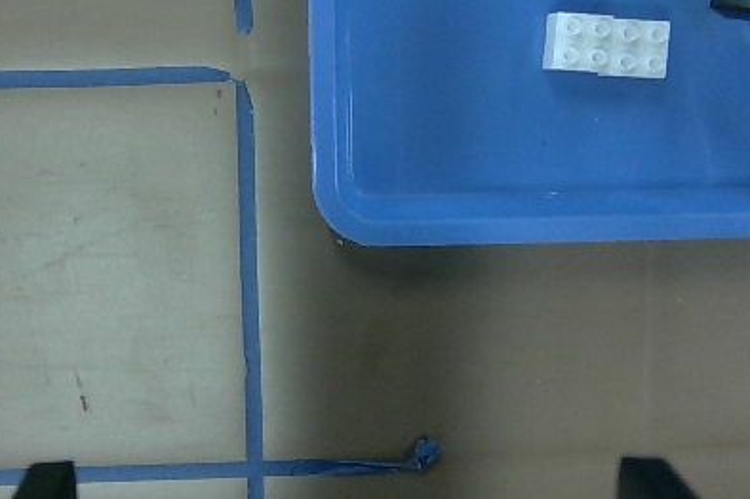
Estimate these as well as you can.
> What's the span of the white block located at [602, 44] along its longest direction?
0.068 m
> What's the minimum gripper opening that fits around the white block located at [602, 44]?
0.033 m
